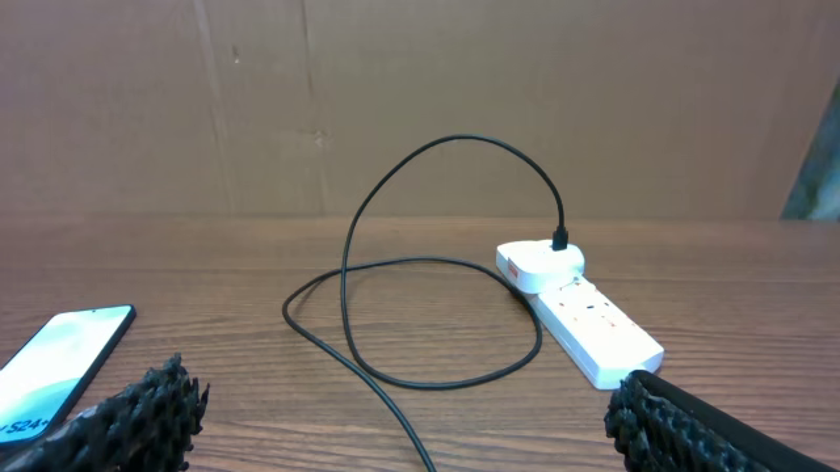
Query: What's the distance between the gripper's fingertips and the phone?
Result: 0.397 metres, roughly.
